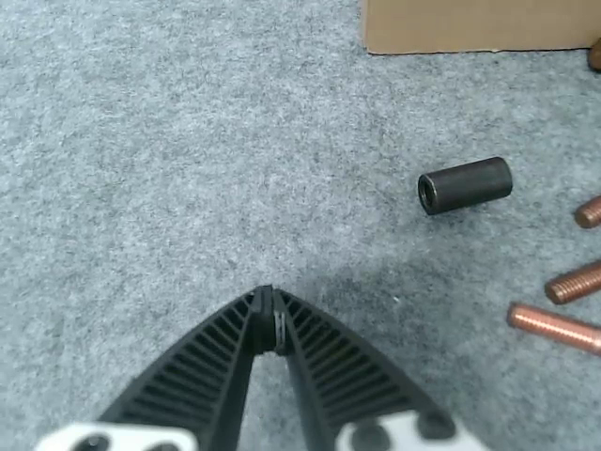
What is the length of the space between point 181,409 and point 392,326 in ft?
0.34

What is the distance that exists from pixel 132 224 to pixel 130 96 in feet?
0.26

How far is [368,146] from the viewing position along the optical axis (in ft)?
0.67

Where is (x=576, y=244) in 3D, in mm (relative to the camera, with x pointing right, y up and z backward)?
(115, -8, -176)

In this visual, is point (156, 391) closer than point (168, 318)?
Yes

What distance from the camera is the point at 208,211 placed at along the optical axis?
0.637 feet

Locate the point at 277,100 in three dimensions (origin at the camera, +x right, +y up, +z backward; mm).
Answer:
(-11, 65, -220)

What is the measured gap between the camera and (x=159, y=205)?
197 mm

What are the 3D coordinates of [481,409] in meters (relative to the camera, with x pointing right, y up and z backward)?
(0.065, -0.066, -0.153)

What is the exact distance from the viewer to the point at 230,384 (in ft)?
0.30

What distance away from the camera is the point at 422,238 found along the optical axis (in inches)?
7.15

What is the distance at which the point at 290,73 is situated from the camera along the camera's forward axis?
0.23m

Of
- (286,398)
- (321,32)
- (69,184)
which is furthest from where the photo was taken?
(321,32)

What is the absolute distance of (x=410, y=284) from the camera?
0.569 feet

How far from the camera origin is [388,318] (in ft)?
0.55

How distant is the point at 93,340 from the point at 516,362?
16.6cm

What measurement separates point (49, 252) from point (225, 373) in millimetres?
138

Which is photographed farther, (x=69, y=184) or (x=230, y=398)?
(x=69, y=184)

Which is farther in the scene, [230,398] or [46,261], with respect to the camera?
[46,261]

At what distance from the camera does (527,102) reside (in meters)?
0.21

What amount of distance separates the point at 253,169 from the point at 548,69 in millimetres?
158

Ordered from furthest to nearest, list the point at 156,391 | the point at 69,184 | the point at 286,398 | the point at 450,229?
1. the point at 69,184
2. the point at 450,229
3. the point at 286,398
4. the point at 156,391

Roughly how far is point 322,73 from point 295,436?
6.82 inches
